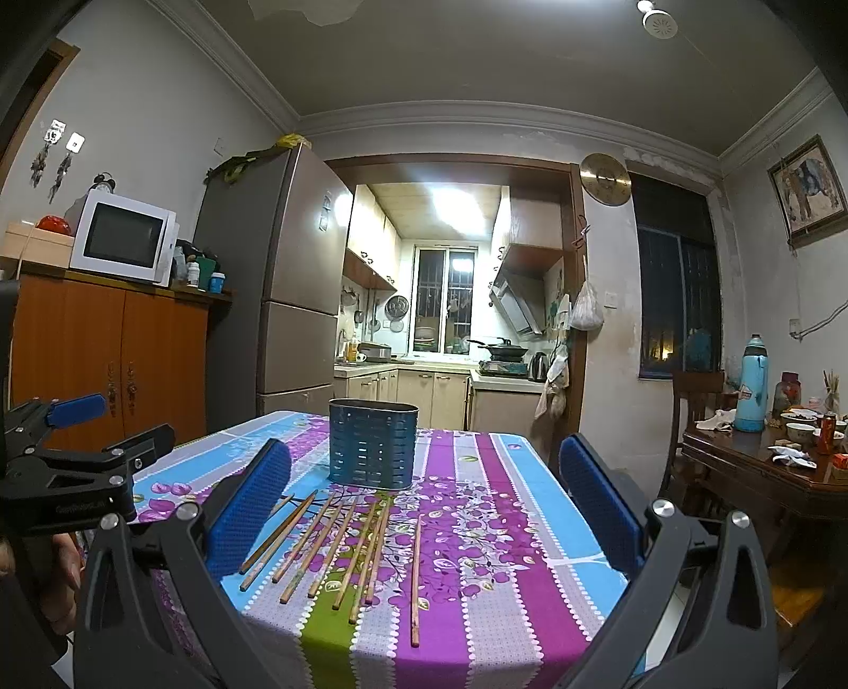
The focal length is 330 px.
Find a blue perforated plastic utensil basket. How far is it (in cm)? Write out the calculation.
Location: (372, 436)
Endpoints: (329, 440), (414, 447)
Apparent span = sqrt((414 - 329)^2 + (447 - 440)^2) = 85 px
Real span: about 14.1 cm
Depth = focal length * real span / apparent span = 330 * 14.1 / 85 = 54.7 cm
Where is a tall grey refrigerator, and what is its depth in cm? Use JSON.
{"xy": [275, 228], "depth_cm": 108.6}
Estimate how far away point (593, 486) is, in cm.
8.7
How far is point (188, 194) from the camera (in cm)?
112.0
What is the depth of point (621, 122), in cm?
144.0
